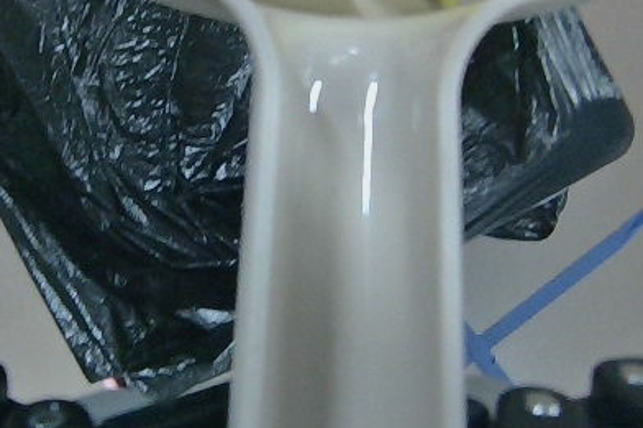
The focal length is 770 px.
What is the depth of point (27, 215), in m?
0.219
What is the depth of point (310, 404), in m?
0.119
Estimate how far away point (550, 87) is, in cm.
20.3
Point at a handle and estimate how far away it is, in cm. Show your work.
Position in the image: (346, 427)
Edge pixels: (240, 286), (459, 294)
Size in the image = √((459 - 240)² + (294 - 286)²) = 219 px
Physical size ≈ 3.3 cm
Distance from the camera = focal length · physical size / size in the image = 770 · 3.3 / 219 = 11.6 cm
